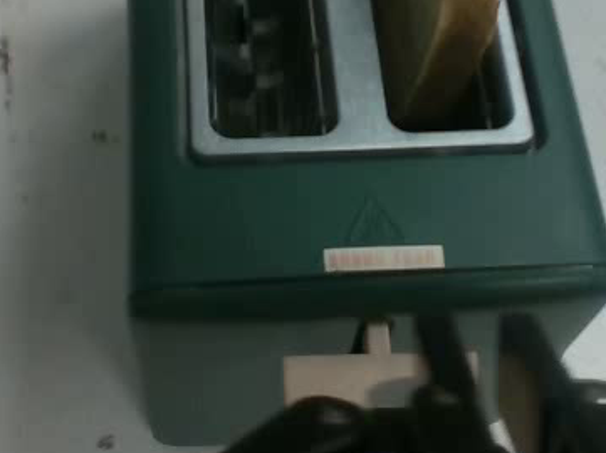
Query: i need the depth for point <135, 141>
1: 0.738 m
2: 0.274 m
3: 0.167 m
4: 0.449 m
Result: 2
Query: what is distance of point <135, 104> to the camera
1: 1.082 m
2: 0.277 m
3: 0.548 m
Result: 2
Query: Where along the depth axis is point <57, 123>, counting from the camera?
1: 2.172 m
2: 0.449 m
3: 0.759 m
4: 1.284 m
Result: 2
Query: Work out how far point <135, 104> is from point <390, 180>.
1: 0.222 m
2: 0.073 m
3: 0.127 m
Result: 2
